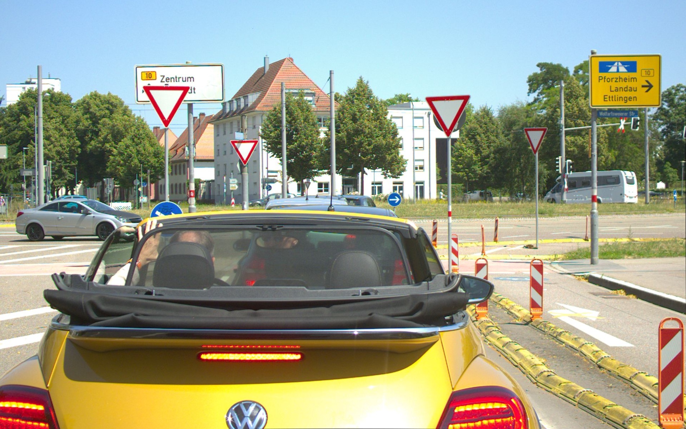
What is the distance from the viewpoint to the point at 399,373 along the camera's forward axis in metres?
3.50

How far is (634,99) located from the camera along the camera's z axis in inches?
1007

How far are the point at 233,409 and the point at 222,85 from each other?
22478mm

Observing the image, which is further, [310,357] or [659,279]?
[659,279]

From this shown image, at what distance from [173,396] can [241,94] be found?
2238 centimetres

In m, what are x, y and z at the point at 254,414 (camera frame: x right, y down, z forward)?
(-0.24, 0.55, 3.36)

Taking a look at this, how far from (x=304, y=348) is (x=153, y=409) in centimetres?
51

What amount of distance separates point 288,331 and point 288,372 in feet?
0.77

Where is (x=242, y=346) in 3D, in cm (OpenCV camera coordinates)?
(-29, 40, 359)

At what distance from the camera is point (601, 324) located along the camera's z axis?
1464 cm

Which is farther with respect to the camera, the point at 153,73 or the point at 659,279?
the point at 153,73

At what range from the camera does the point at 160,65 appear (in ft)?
83.5

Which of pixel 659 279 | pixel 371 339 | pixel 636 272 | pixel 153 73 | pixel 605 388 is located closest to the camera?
pixel 371 339

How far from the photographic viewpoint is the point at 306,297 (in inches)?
183

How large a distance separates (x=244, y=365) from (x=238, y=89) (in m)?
22.3

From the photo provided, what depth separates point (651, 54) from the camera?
83.8 feet

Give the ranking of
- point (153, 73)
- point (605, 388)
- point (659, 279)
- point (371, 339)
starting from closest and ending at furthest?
point (371, 339) < point (605, 388) < point (659, 279) < point (153, 73)

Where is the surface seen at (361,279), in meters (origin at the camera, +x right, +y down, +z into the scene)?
(0.08, 0.26, 4.64)

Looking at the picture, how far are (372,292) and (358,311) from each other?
2.87 ft

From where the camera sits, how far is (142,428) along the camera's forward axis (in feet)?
10.9

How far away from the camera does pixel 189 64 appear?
25.4m

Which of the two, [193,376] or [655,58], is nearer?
[193,376]

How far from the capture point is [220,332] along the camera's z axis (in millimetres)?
3667
